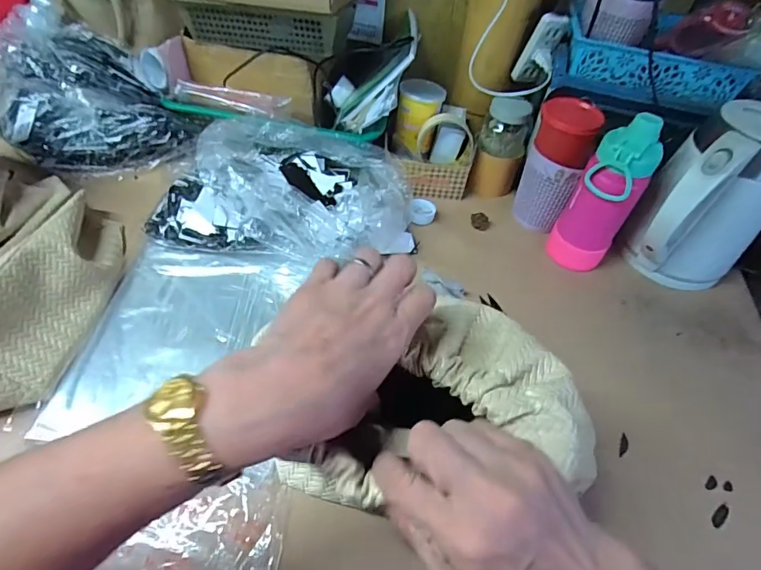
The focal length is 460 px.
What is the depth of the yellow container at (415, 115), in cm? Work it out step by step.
Edges: (423, 79), (413, 156)
Actual span ≈ 12.1 cm
Apparent span = √((423 - 413)² + (156 - 79)²) = 78 px
Distance from the camera = focal length · actual span / apparent span = 460 · 12.1 / 78 = 71.4 cm
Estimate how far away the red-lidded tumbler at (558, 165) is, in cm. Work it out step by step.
Edges: (579, 98), (528, 229)
Actual span ≈ 19.6 cm
Apparent span = √((579 - 528)² + (229 - 98)²) = 141 px
Distance from the camera = focal length · actual span / apparent span = 460 · 19.6 / 141 = 63.9 cm
